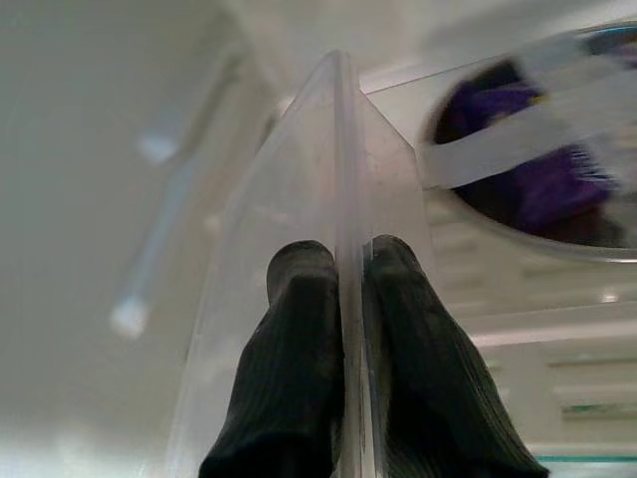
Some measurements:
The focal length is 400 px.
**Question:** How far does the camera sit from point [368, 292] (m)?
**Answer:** Approximately 0.078 meters.

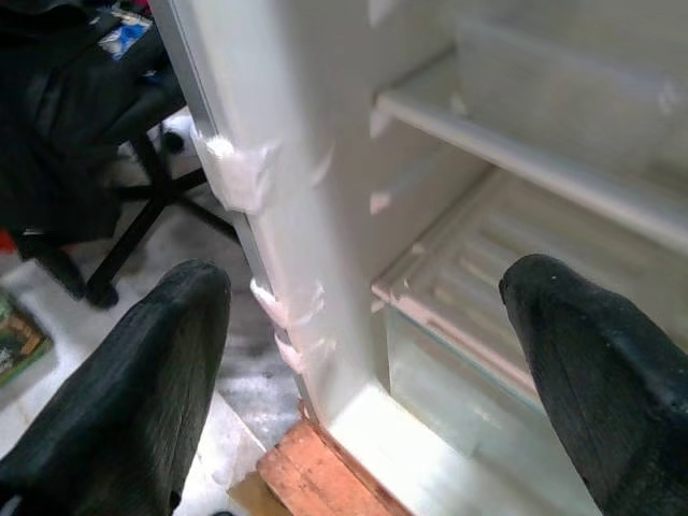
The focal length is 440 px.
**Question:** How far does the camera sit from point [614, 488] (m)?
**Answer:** Approximately 0.066 meters.

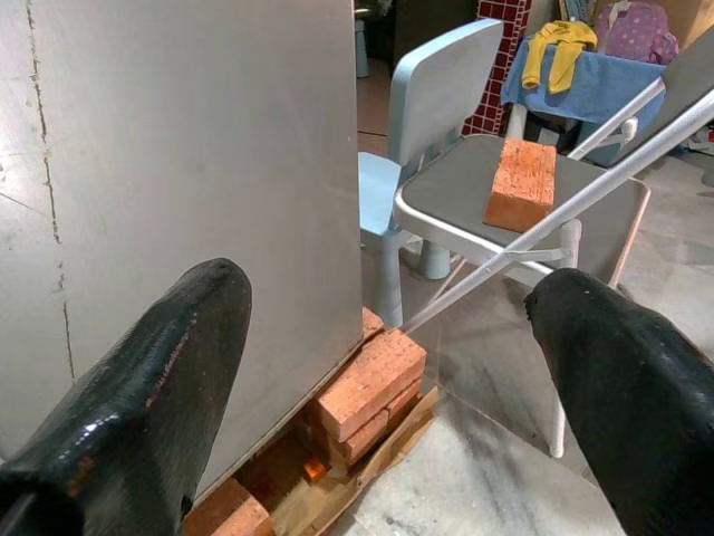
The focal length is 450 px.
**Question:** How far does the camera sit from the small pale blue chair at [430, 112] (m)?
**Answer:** Approximately 0.772 meters.

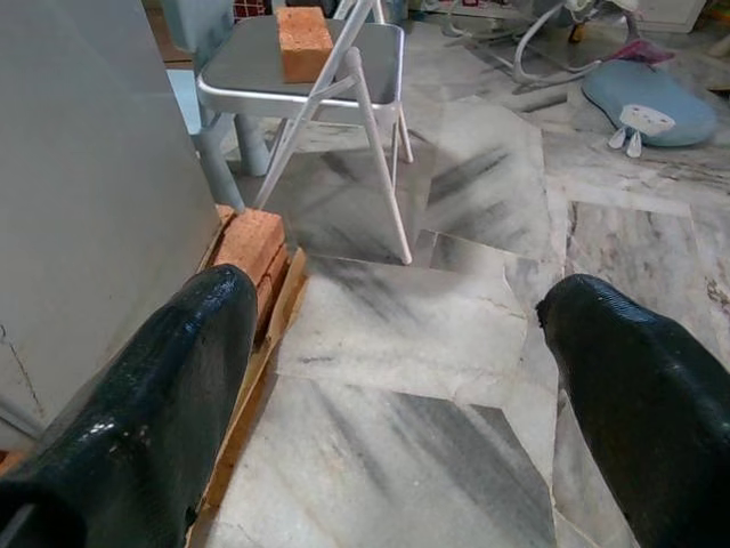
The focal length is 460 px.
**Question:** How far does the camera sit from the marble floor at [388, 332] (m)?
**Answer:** Approximately 0.960 meters.

